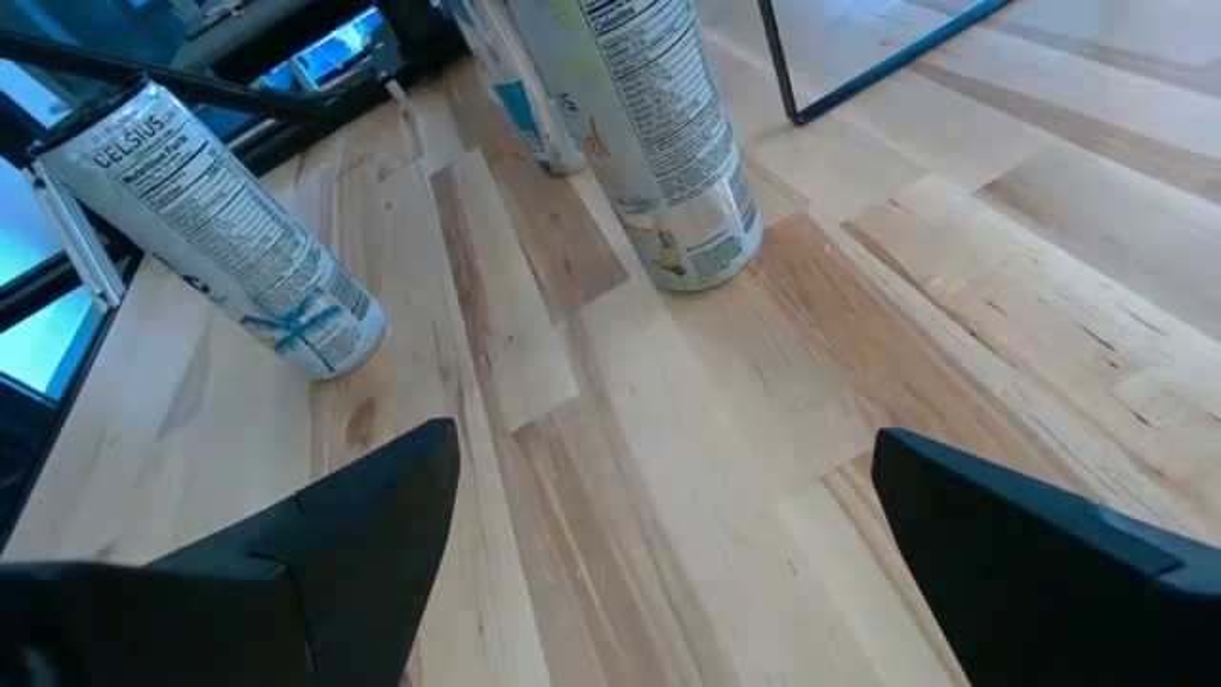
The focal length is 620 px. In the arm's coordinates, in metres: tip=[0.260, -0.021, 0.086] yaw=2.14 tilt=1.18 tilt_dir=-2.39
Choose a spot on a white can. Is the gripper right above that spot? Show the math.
White can: pixel (558, 159)
Spot straight below the gripper: (796, 634)
Offset right in the image ≈ -0.087 m
Offset up in the image ≈ 0.285 m
Image right, in the arm's axes = (cos(yaw), sin(yaw)) = (cos(2.14), sin(2.14)) = (-0.539, 0.842)
Image up, in the arm's axes = (-sin(yaw), cos(yaw)) = (-0.842, -0.539)
Move = offset right * image right + offset up * image up = -0.087 * (-0.539, 0.842) + 0.285 * (-0.842, -0.539) = (-0.193, -0.227) m
Target = tip + move = (0.260, -0.021) + (-0.193, -0.227) = (0.067, -0.248) m
Length of the move = sqrt((-0.193)^2 + (-0.227)^2) = 0.298 m
Lined up (within 0.02 m)? 0.298 >= 0.02, so no
